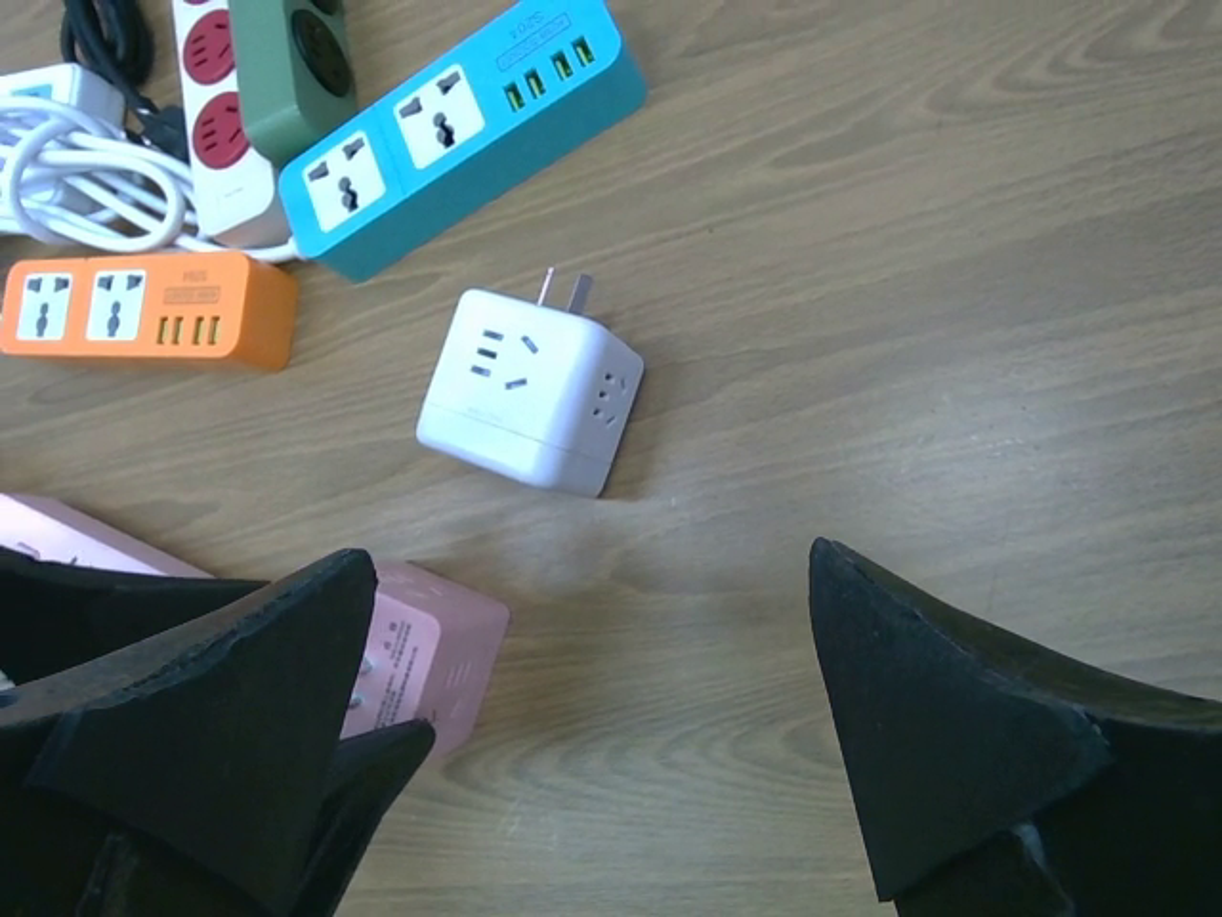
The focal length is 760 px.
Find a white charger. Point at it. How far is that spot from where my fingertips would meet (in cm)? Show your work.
Where the fingertips would meet: at (587, 561), depth ~ 14.9 cm
White charger: at (531, 390), depth ~ 24.6 cm
Ahead = object depth - fingertip depth = 24.6 - 14.9 = 9.7 cm
Right of the fingertips ~ -2.2 cm
Down from the fingertips ~ -4.3 cm
Straight-line distance = sqrt(ahead**2 + right**2 + down**2) = sqrt(9.7**2 + (-2.2)**2 + (-4.3)**2) = 10.8 cm
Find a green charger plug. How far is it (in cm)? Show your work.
Location: (291, 42)
Edges: (239, 85), (351, 71)
Apparent size = sqrt((351 - 239)**2 + (85 - 71)**2) = 113 px
Physical size ~ 5.2 cm
Depth = focal length * physical size / apparent size = 760 * 5.2 / 113 = 35.0 cm
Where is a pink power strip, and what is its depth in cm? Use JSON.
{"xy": [434, 631], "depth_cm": 24.7}
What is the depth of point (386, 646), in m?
0.25
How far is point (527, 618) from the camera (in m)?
0.30
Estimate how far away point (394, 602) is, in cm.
25.2
